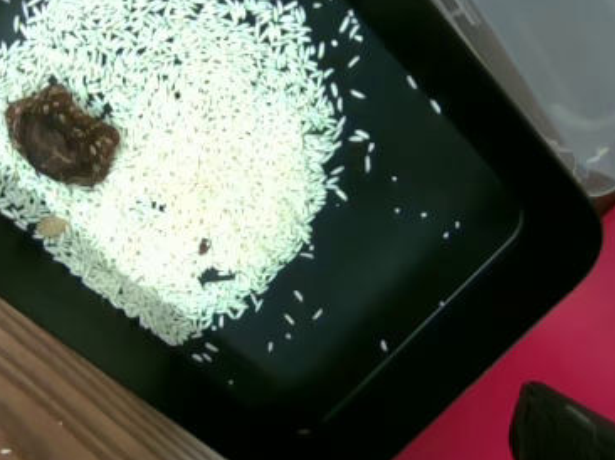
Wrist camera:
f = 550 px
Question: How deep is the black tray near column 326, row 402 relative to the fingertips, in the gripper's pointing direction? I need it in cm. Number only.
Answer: 14.1

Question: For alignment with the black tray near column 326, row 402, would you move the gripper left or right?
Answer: right

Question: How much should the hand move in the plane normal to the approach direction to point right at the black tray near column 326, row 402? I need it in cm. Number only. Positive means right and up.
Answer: [3.9, -13.7]

